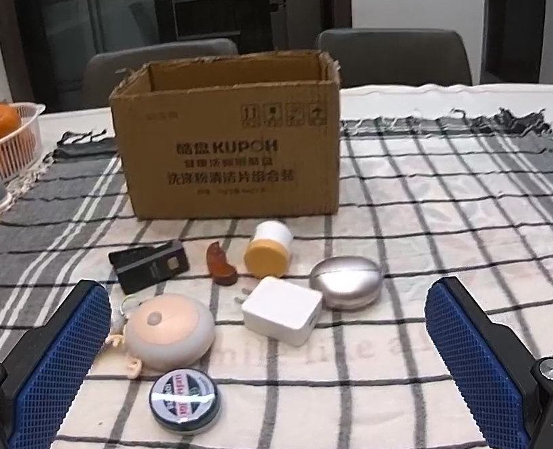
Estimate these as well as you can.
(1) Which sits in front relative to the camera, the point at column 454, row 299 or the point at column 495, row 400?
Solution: the point at column 495, row 400
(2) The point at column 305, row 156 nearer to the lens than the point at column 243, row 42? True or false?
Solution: true
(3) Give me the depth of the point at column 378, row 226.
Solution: around 43.1 cm
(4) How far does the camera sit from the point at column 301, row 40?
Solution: around 173.1 cm
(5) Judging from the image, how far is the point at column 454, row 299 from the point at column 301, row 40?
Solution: around 183.5 cm
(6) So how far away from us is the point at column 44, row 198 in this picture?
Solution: around 51.7 cm
